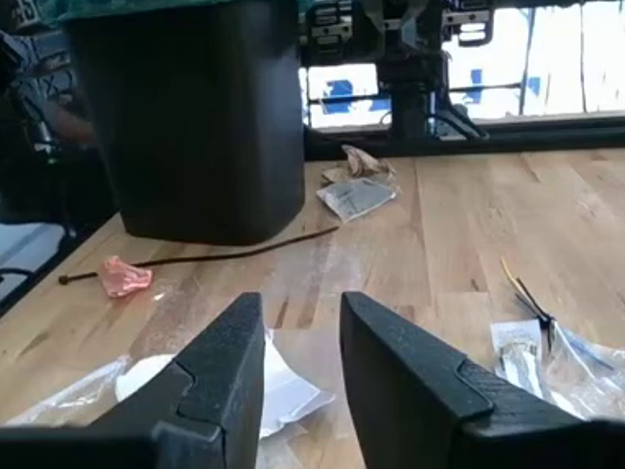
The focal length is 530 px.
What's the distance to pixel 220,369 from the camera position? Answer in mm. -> 70 millimeters.
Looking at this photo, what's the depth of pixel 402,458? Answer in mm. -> 75 millimeters.
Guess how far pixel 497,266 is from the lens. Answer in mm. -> 455 millimeters.
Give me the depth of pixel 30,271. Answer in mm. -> 509 millimeters.
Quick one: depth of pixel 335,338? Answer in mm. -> 383 millimeters.
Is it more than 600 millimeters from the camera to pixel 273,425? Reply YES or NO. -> NO.
